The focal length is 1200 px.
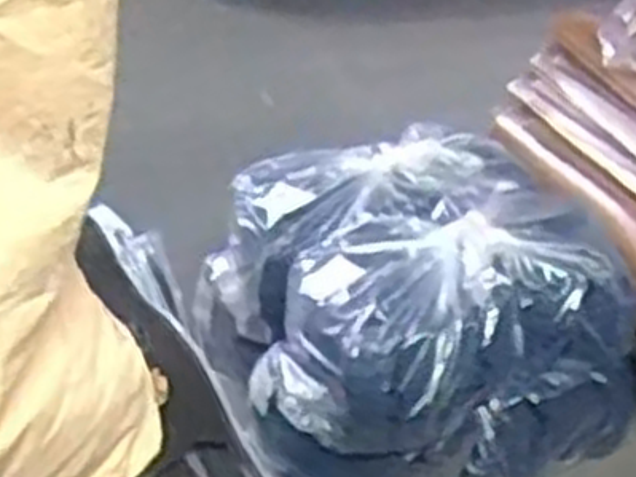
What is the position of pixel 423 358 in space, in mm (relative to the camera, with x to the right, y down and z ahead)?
(116, 132, 1306)

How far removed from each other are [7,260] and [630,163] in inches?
39.05

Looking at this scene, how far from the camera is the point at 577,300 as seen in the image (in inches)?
55.42

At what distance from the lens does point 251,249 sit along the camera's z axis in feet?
5.194

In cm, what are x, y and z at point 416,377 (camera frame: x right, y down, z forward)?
(10.9, 15.2, 130.5)

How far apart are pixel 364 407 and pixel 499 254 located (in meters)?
0.248

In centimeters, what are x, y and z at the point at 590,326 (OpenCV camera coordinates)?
(33.1, 10.6, 143.1)

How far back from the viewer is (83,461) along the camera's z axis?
907 mm

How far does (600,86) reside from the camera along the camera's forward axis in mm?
1614

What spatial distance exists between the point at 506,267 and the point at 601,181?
0.277m

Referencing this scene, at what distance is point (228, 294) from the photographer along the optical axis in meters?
1.633

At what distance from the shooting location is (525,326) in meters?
1.385

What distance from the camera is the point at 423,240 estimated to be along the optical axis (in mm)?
1435

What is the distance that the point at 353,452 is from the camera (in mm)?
1363

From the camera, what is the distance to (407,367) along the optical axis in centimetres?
129.5
